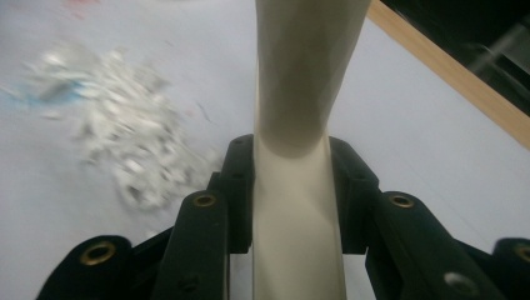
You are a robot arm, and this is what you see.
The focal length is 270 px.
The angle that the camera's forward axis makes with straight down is 32°.
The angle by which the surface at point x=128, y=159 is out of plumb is 86°.
